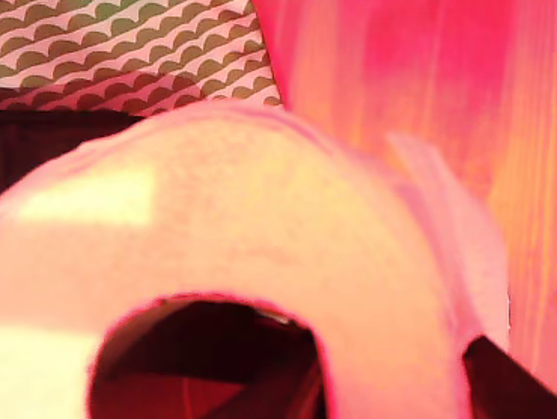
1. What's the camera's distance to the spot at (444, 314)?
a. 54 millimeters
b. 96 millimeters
b.
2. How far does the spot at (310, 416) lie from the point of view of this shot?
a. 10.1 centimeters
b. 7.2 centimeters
a.
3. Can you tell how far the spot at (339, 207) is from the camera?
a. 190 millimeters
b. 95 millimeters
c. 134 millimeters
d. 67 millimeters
b.
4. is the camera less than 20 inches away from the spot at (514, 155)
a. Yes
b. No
a.
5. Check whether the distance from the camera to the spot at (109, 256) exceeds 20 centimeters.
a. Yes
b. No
b.
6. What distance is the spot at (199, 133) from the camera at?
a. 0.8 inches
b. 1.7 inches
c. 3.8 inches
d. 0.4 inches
c.
